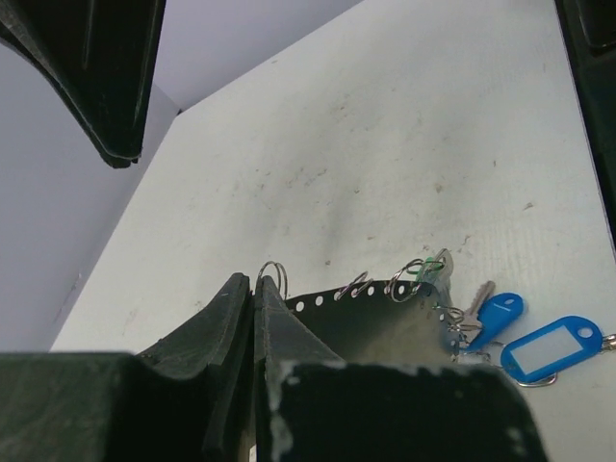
1. Could you estimate how much farther the spot at (510, 155) is from the camera than the spot at (443, 431)? Use cm.
28.8
2. Estimate the camera's range to the spot at (541, 302). Use cm.
24.7
3. What depth does the camera see the spot at (124, 325) at? Use cm.
51.6
4. Where along the depth axis is the spot at (461, 390), counting from the camera? Use cm.
3.3
5. Please compare the spot at (474, 249) and the spot at (282, 130) and say which is nearer to the camera.
spot at (474, 249)
6. what is distance between the spot at (443, 431) and the spot at (461, 390)
Use cm.
0.4
